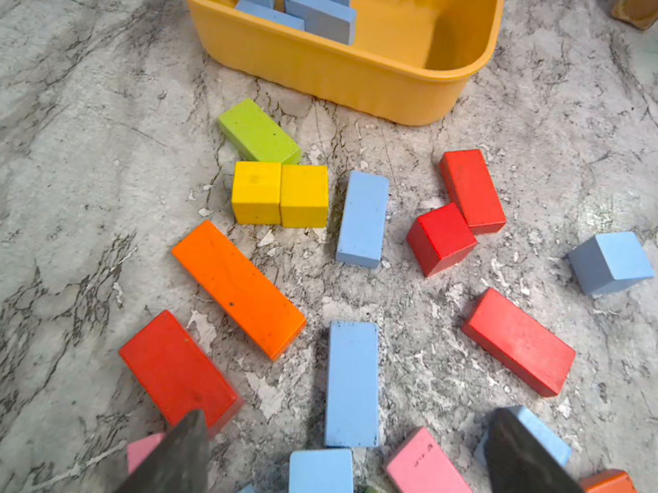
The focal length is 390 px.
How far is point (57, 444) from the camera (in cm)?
19.6
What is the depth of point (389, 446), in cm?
21.0
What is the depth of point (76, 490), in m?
0.188
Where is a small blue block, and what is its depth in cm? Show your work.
Position in the image: (319, 492)
Opposite edges: (288, 491), (354, 491)
Size in the image = 354 - 288 = 66 px
Physical size ≈ 2.9 cm
Depth = focal length × physical size / size in the image = 390 × 2.9 / 66 = 17.1 cm
